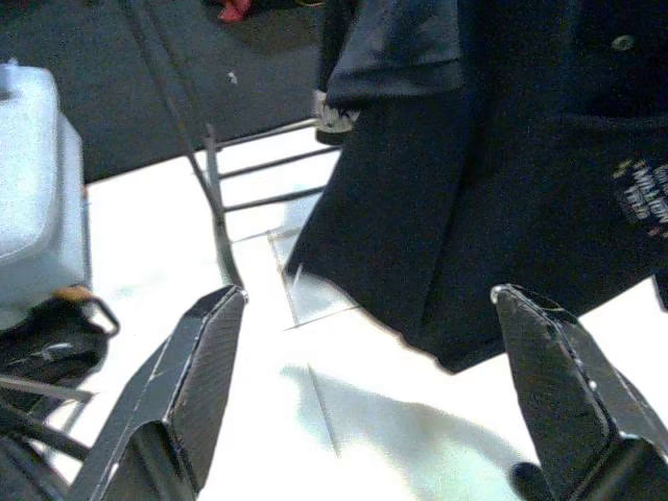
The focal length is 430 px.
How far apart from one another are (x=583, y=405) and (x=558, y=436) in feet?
0.037

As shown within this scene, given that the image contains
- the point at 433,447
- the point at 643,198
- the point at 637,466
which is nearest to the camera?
the point at 637,466

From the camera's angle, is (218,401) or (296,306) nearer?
(218,401)

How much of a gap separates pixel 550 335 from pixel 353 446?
0.815 m

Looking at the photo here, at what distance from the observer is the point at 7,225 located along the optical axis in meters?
0.728

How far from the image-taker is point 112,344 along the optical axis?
3.131 feet

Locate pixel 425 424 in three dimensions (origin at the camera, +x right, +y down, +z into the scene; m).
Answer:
(0.169, 0.340, 0.820)

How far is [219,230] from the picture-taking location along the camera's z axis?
93.7 centimetres

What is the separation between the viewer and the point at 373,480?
0.780 m

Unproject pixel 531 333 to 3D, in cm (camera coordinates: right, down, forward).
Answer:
(4.2, 1.9, 9.2)

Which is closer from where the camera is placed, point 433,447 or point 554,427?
point 554,427

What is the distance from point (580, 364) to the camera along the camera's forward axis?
0.076 meters

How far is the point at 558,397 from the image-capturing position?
0.080m

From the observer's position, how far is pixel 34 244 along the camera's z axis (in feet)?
2.461

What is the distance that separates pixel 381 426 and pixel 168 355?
0.823 m

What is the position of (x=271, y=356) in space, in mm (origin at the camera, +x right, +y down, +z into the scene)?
(-143, 233, 917)

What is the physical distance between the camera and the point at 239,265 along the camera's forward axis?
1.040 meters

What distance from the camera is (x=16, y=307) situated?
942mm

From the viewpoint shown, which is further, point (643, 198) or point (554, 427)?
point (643, 198)

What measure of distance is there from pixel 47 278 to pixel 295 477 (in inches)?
24.19

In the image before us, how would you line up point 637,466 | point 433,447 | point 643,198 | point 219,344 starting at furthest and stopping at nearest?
point 433,447
point 643,198
point 219,344
point 637,466

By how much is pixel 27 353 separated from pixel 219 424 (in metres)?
1.010

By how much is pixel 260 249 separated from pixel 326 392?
38.7cm
